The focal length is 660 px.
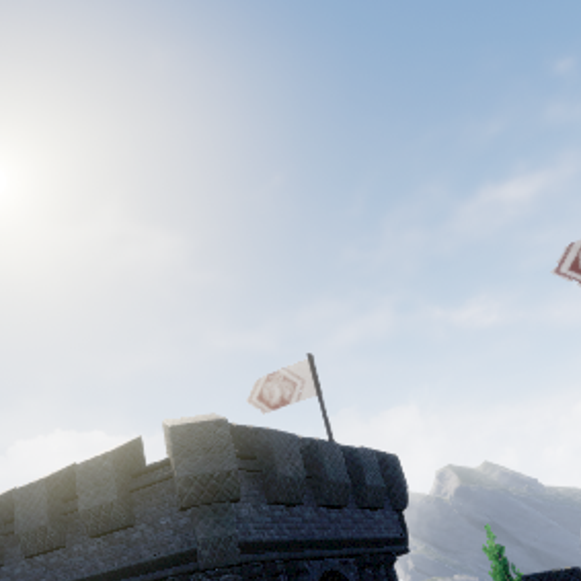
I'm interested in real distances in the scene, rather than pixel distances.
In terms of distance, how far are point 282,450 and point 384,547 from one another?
265 inches

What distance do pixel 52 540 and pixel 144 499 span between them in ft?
9.95

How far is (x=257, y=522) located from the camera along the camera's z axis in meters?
15.0

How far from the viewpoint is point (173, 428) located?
14319mm

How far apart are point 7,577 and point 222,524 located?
7.28 m

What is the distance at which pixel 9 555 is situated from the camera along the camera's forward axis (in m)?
16.6

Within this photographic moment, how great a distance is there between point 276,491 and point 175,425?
125 inches

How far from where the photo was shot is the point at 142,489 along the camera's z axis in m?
14.9

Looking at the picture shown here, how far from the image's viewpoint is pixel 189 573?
14011mm

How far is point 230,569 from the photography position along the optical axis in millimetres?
14215

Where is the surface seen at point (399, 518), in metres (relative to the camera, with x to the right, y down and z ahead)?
(3.41, 7.79, 22.29)

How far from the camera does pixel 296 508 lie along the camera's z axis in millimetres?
16845

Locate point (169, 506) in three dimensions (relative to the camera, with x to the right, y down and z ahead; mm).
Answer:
(-2841, 5033, 14396)

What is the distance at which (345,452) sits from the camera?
67.5 feet

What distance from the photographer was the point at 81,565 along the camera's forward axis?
49.8ft

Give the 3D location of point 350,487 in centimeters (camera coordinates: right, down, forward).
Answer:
(163, 615, 2009)
